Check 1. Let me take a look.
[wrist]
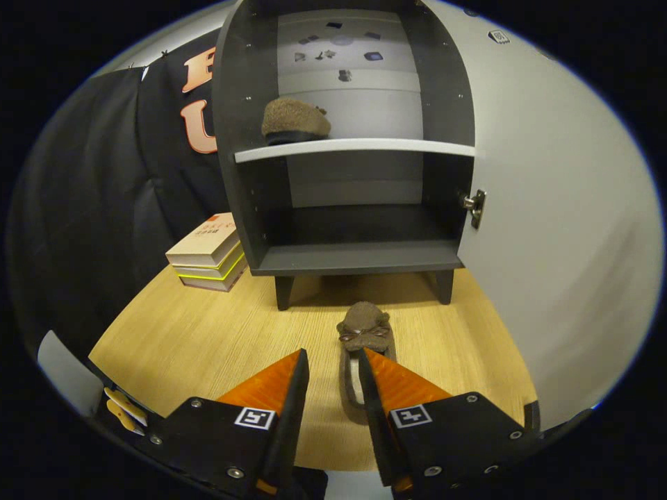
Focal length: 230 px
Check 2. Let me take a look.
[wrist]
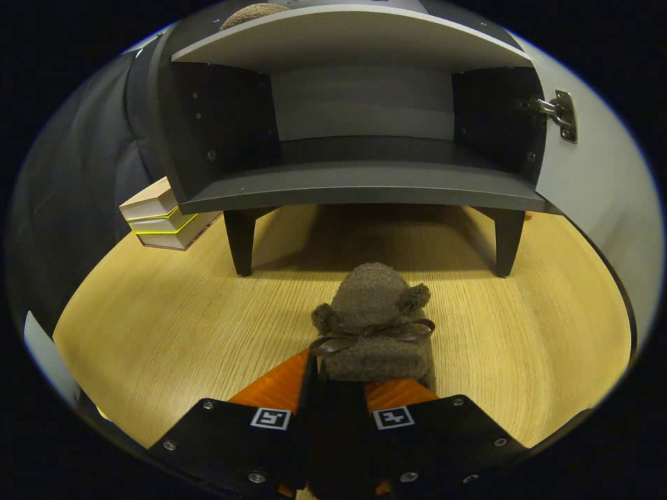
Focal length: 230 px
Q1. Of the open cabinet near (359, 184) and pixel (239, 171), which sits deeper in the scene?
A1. pixel (239, 171)

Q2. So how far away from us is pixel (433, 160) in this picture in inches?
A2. 7.8 inches

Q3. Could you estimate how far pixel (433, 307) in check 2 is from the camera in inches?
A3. 7.7 inches

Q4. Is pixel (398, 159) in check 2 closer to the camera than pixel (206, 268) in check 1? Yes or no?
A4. yes

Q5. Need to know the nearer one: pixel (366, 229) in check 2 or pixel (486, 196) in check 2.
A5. pixel (486, 196) in check 2

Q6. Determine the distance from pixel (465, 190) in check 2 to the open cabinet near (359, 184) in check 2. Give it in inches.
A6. 3.0 inches

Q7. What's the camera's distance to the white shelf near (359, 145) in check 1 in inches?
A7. 9.0 inches

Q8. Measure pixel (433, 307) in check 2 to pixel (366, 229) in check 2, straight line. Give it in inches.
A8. 6.1 inches

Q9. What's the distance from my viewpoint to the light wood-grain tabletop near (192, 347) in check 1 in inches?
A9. 12.0 inches

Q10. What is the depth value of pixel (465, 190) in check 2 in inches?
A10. 5.3 inches

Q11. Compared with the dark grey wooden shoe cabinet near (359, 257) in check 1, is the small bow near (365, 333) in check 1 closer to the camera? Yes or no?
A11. yes

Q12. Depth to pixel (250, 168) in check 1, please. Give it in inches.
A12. 12.0 inches

